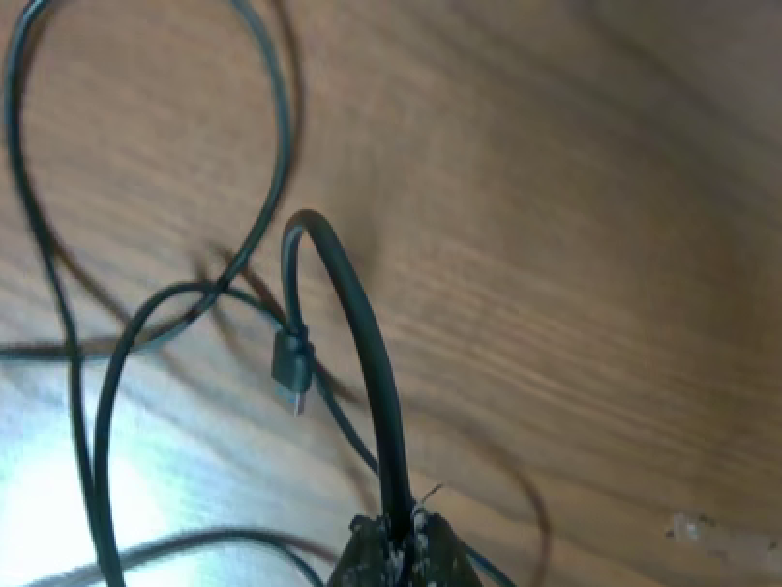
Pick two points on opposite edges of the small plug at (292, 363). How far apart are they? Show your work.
Physical size ≈ 3.3 cm
Edge pixels: (292, 332), (292, 407)
Apparent size = 407 - 332 = 75 px
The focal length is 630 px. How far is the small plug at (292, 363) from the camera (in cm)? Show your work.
Depth = focal length * physical size / apparent size = 630 * 3.3 / 75 = 27.7 cm
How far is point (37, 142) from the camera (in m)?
0.246
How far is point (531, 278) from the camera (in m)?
0.279
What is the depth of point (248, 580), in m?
0.282
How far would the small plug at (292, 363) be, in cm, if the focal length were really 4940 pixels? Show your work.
Depth = focal length * physical size / apparent size = 4940 * 3.3 / 75 = 217.4 cm
